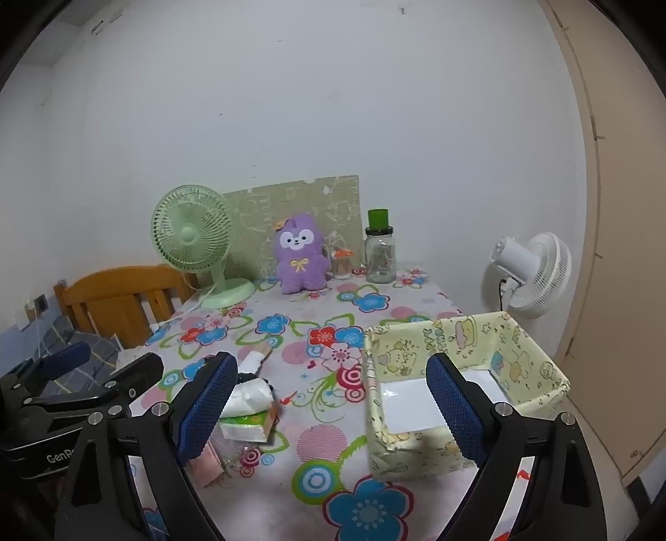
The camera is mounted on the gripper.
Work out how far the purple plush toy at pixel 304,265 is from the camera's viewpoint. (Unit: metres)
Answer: I'd say 0.649 m.
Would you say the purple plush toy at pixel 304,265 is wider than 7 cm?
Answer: Yes.
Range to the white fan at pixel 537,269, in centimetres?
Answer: I'd estimate 59.0 cm.
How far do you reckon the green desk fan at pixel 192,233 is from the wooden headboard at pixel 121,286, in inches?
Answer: I get 22.4 in.
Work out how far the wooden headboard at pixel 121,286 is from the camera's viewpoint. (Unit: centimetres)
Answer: Estimated at 74.9 cm.
